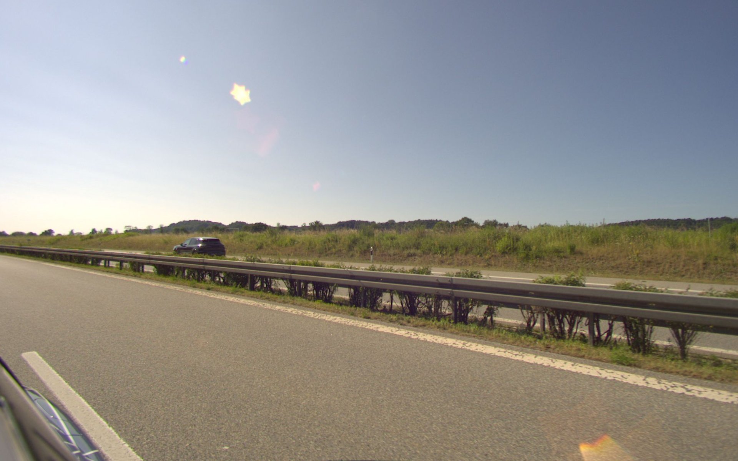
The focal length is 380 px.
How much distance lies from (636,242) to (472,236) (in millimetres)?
9472

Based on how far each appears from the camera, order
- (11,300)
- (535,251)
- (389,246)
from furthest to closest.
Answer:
(389,246), (535,251), (11,300)

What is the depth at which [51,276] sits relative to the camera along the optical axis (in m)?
14.5

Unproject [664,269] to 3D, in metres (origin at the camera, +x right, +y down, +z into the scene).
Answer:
(13.96, 1.83, 17.79)

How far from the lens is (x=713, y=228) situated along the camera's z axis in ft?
64.9

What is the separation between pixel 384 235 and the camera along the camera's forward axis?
1264 inches

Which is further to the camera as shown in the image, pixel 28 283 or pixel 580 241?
pixel 580 241

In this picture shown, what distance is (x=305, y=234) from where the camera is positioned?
42.3 m

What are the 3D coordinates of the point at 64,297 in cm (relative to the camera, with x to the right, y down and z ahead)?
(-728, 161, 934)

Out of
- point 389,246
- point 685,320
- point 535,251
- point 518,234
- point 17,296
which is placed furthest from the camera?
point 389,246

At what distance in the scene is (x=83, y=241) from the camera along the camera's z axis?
2961 inches

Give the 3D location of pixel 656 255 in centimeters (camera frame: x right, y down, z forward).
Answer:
(1444, 127, 1887)

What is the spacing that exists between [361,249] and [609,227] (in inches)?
653

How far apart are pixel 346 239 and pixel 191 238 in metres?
33.7

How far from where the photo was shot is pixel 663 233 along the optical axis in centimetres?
2120

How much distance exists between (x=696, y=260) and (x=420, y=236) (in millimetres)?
16580

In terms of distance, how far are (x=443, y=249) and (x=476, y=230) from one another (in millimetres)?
4375

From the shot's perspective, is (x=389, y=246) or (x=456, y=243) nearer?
(x=456, y=243)

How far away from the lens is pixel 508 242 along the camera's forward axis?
23.9 m

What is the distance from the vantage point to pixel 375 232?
34.8 m

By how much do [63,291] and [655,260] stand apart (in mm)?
23754

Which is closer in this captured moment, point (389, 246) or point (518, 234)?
point (518, 234)

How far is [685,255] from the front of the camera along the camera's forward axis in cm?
1816
